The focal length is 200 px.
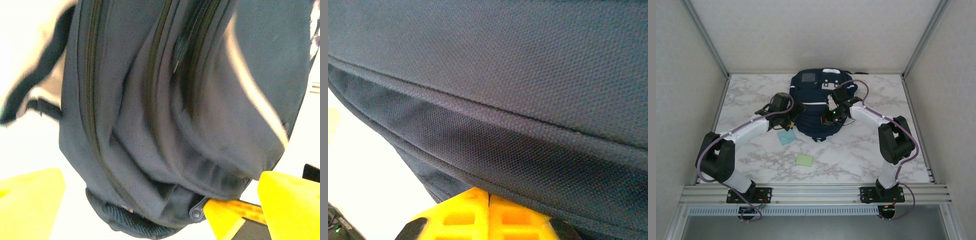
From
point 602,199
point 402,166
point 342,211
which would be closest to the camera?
point 602,199

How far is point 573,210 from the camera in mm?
64

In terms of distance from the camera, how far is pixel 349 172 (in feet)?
1.19

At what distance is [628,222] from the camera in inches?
2.39

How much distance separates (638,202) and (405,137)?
9.6 centimetres

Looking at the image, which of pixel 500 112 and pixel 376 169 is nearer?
pixel 500 112

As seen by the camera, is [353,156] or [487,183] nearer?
[487,183]

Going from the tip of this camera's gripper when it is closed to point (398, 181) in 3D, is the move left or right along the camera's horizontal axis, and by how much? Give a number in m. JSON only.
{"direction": "left", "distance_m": 0.131}

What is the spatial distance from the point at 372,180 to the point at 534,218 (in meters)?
0.34

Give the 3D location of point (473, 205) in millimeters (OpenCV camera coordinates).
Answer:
(-6, 32, 72)

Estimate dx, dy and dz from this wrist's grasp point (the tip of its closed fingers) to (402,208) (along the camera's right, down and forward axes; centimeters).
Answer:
(-12.9, 9.6, 19.3)

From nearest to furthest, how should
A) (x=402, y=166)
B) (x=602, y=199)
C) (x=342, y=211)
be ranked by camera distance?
(x=602, y=199) → (x=402, y=166) → (x=342, y=211)

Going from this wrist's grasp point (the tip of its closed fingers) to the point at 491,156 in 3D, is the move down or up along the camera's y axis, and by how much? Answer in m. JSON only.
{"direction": "up", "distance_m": 0.022}

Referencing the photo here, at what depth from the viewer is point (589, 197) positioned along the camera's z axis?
6.4cm

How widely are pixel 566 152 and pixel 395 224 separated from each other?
33.7 cm

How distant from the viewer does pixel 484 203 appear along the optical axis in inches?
2.87

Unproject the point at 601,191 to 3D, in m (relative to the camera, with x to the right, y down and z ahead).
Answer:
(0.037, 0.023, 0.063)

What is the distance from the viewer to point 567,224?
60 millimetres

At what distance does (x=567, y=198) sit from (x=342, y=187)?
0.47 metres

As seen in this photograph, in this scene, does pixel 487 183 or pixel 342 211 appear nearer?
pixel 487 183

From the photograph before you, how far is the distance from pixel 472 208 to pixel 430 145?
0.109 ft

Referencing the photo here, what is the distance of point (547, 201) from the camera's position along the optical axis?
0.07m

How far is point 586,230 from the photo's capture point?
64mm

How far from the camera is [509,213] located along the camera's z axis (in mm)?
70

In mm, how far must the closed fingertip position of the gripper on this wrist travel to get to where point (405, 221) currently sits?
259

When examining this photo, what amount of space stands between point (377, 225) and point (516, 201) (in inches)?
14.68

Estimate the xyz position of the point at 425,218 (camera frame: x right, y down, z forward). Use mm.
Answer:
(-21, 32, 63)
